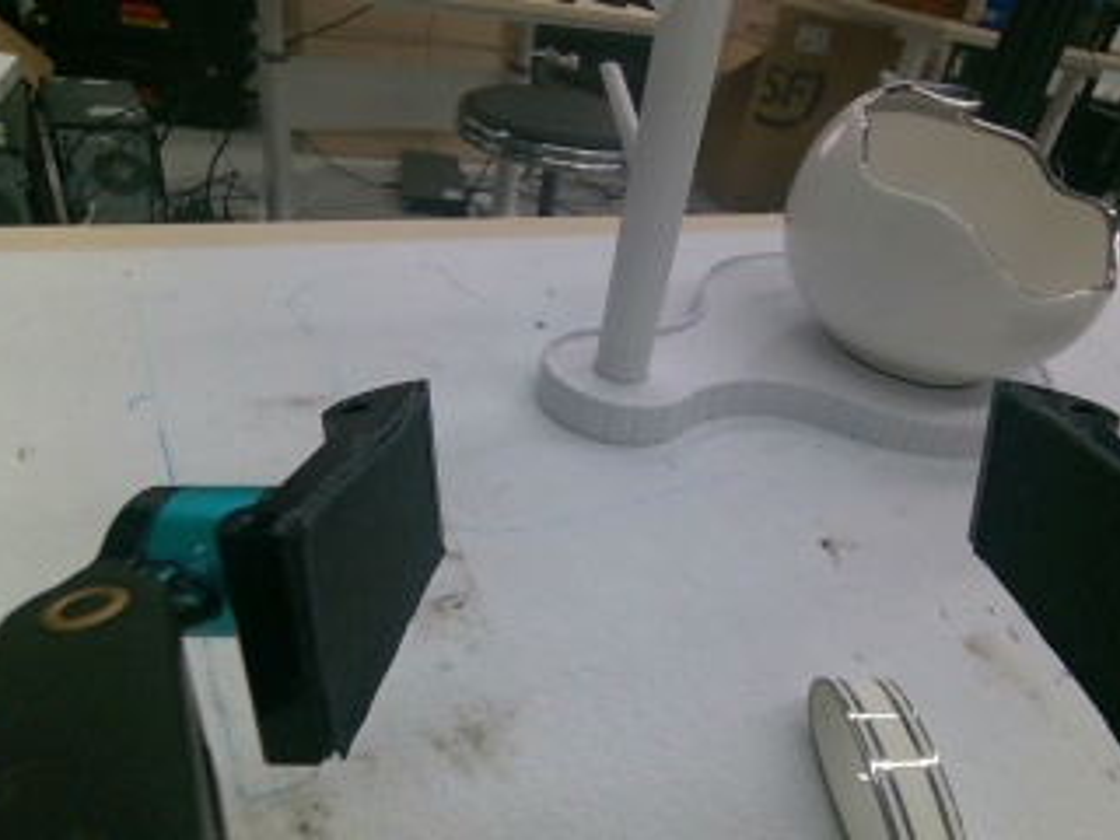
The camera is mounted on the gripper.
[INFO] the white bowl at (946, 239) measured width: 12.5 cm
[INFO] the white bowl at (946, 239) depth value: 26.3 cm
